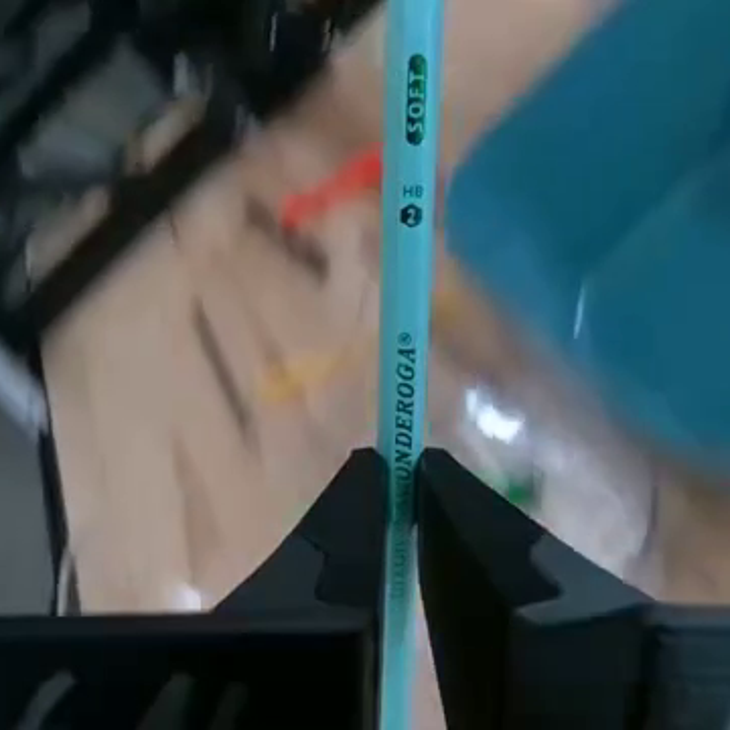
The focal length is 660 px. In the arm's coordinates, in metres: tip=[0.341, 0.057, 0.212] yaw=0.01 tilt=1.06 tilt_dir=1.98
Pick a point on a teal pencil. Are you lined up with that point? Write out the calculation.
Teal pencil: pixel (406, 305)
Where the gripper would land if it went straight down: (688, 662)
Error right in the image ≈ 0.014 m (measured parallel to the ground, though from here the point appears left of the landing spot)
Error up in the image ≈ 0.016 m
Image right, in the arm's axes = (cos(yaw), sin(yaw)) = (cos(0.01), sin(0.01)) = (1.000, 0.010)
Image up, in the arm's axes = (-sin(yaw), cos(yaw)) = (-0.010, 1.000)
Move = error right × image right + error up × image up = 0.014 × (1.000, 0.010) + 0.016 × (-0.010, 1.000) = (0.014, 0.016) m
Goal = tip + move = (0.341, 0.057) + (0.014, 0.016) = (0.355, 0.073) m
Distance to move = √(0.014² + 0.016²) = 0.021 m
Lined up (within 0.02 m)? 0.021 ≥ 0.02, so no
